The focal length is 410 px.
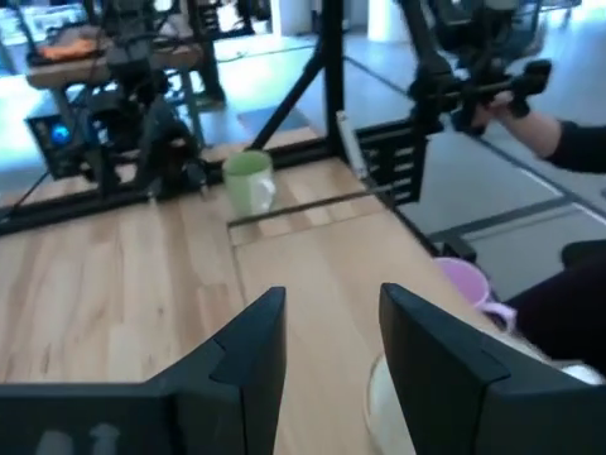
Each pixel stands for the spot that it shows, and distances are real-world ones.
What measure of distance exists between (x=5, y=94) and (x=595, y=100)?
5.32m

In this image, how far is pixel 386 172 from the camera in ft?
3.33

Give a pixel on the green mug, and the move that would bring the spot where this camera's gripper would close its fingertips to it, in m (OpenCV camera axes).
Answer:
[249, 181], offset (-0.099, -0.099, 0.590)

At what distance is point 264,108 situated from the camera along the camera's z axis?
130.51 inches

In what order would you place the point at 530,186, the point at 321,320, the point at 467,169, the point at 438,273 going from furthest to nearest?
the point at 467,169 > the point at 530,186 > the point at 438,273 > the point at 321,320

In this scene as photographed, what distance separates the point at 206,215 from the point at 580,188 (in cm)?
223.6

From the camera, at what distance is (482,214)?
2.10 m

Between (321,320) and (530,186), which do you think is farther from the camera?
(530,186)

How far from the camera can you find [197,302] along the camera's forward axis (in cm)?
60.8

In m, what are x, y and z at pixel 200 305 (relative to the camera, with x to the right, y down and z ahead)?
(-0.153, 0.115, 0.603)

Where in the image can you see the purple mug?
(466, 286)

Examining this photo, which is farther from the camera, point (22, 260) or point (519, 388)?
point (22, 260)

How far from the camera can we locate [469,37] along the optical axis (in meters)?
0.80

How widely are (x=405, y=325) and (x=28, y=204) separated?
3.132 ft

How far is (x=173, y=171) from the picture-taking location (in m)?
0.84

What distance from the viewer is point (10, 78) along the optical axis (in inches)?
168.90

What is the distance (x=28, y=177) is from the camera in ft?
8.93

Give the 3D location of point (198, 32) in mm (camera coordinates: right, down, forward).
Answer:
(-539, -1008, 2101)

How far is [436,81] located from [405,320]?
35.14 inches
